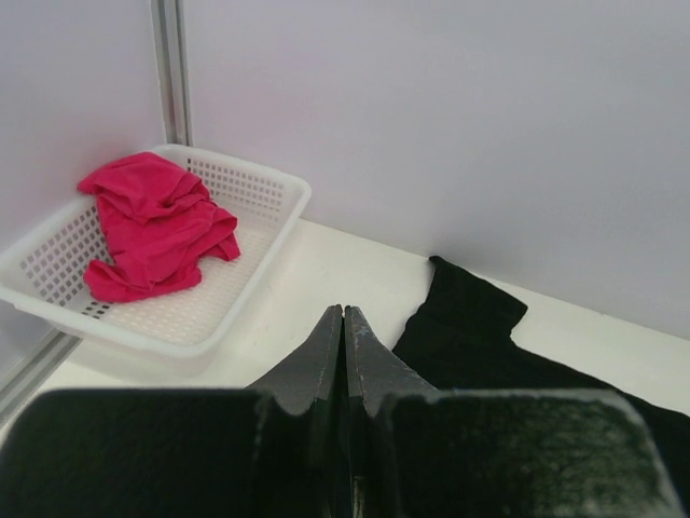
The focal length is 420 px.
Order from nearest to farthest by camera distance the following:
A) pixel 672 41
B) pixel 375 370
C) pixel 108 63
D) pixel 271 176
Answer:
pixel 375 370 < pixel 672 41 < pixel 108 63 < pixel 271 176

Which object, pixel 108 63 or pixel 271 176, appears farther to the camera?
pixel 271 176

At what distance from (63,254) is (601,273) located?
2.497 feet

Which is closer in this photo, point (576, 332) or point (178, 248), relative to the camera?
point (178, 248)

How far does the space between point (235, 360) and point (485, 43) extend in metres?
0.488

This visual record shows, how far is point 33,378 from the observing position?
48.0cm

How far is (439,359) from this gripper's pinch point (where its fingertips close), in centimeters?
43.2

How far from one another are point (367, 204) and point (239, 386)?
34.9cm

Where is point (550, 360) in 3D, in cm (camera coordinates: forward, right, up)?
(59.5, 28.7, -13.5)

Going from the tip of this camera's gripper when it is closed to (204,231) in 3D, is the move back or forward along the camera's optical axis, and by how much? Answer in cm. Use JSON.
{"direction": "forward", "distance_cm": 42.6}

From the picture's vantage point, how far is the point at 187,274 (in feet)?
1.875

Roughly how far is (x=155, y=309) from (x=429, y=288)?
39.9 cm

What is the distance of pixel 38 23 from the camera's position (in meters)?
0.413

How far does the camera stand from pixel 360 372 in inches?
3.37

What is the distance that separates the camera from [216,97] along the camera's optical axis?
0.636m

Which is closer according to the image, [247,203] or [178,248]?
[178,248]

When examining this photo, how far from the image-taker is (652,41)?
1.506ft

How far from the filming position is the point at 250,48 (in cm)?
57.5

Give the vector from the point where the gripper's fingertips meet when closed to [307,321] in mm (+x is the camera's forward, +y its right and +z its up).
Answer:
(437, -53, -59)

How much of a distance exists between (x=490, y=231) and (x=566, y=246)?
0.116 meters

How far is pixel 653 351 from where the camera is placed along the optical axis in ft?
2.183

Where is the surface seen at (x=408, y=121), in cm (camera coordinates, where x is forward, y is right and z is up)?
(58.4, 8.4, 19.9)

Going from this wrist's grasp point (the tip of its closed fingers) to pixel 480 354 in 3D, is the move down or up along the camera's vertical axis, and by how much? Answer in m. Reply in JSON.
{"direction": "down", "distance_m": 0.104}

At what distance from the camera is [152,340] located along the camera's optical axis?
403 mm

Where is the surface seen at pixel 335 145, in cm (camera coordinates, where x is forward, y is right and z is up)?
(63.7, -1.8, 18.1)

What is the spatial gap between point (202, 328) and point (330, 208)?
293 mm

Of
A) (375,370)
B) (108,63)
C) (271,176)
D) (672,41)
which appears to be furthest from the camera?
(271,176)
